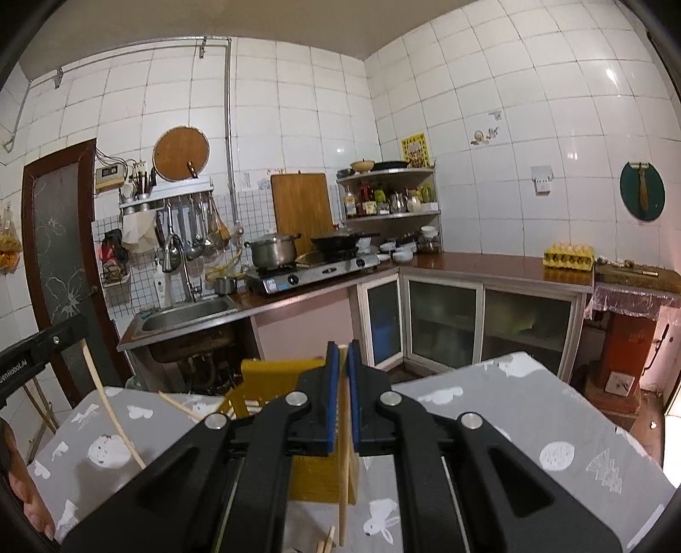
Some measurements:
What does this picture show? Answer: A black gripper holds a thin wooden stick above a table with a grey patterned cover, with a stove, sink and cabinets along the kitchen walls behind it.
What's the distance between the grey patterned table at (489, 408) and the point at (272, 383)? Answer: 0.3 metres
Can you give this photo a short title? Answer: Gripper in a tiled kitchen
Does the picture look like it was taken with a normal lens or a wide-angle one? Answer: A wide-angle lens
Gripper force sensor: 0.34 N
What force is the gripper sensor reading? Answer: 0.34 N
